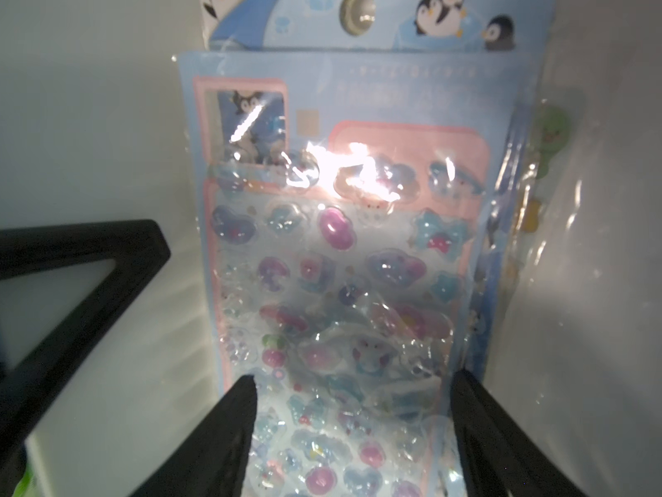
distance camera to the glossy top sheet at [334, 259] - 9.9 centimeters
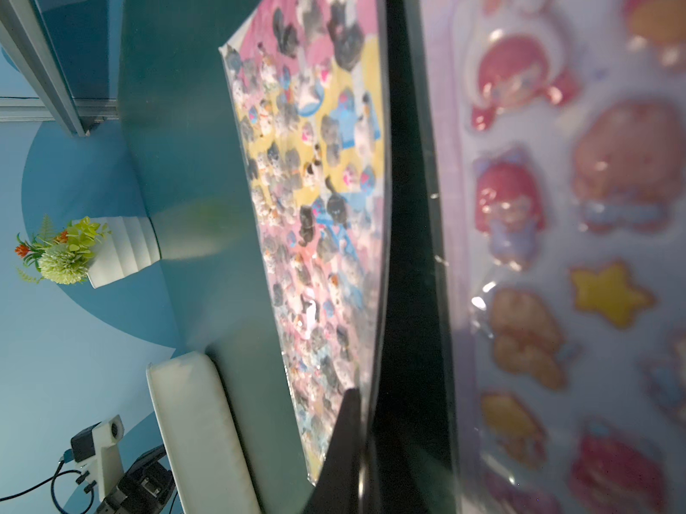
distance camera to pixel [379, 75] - 6.5 centimeters
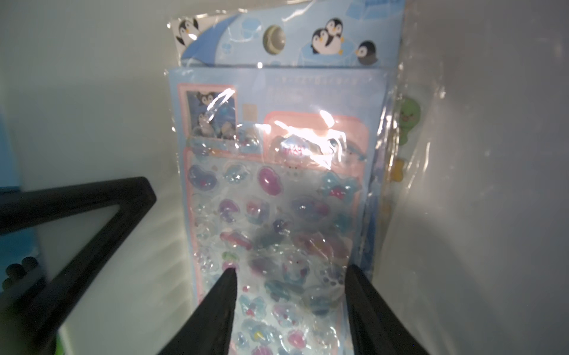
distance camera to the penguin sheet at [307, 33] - 7.3 centimeters
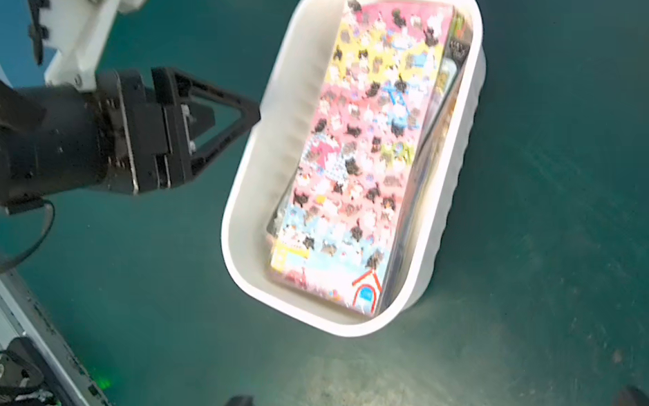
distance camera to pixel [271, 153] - 40.0 centimeters
